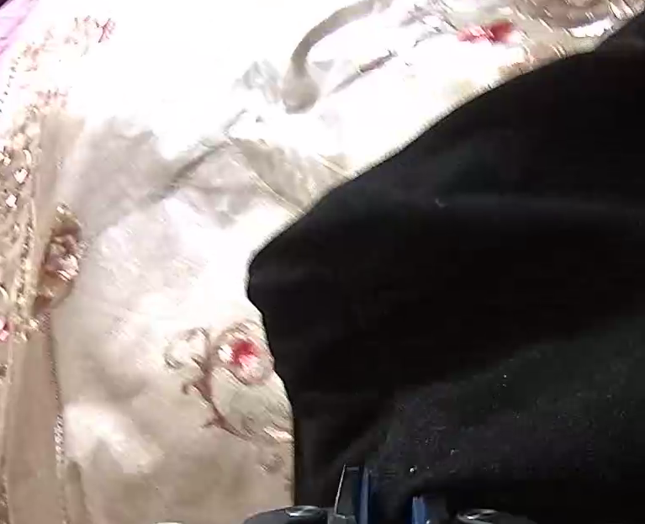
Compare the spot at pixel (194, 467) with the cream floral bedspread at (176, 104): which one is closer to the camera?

The spot at pixel (194, 467) is in front.

